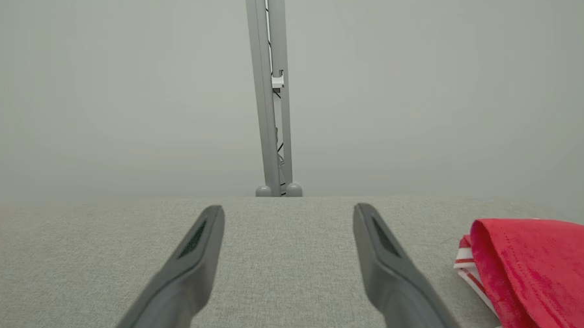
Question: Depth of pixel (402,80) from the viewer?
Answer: 67.3 centimetres

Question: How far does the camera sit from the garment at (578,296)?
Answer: 20.3 centimetres

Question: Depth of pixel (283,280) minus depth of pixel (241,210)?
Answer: -13.1 centimetres

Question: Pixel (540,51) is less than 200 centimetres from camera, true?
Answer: Yes

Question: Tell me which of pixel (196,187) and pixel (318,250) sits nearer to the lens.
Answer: Pixel (318,250)

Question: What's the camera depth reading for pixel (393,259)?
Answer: 8.4 centimetres

